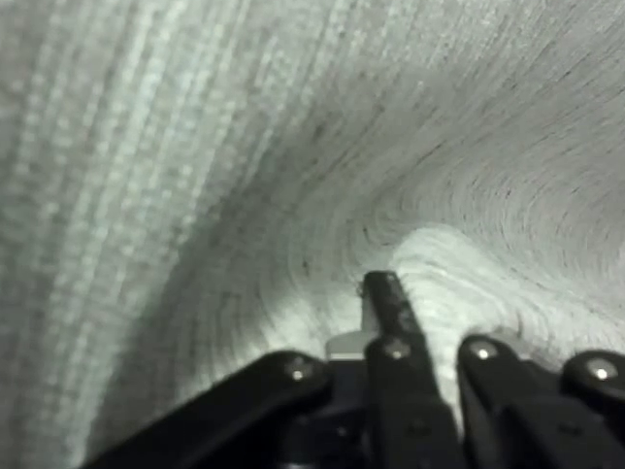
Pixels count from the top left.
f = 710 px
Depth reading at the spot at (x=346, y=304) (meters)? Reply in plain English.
0.160 m from the camera.
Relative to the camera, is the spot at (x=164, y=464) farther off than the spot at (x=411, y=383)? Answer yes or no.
no
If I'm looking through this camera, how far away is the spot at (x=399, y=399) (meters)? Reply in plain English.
Maybe 0.107 m.
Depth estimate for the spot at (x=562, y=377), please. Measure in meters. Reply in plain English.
0.126 m from the camera.
